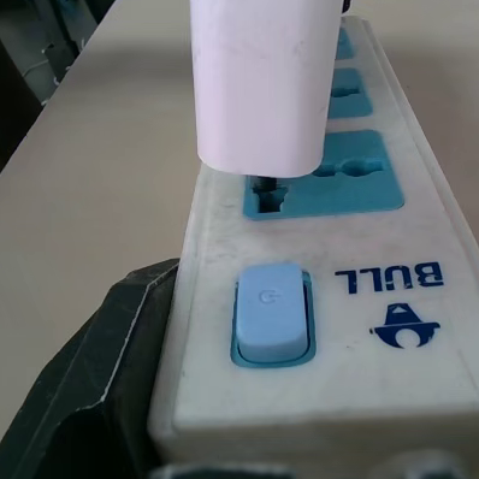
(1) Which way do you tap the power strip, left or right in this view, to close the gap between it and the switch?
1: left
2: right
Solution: 1: left
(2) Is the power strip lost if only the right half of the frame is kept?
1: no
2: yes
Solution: 1: no
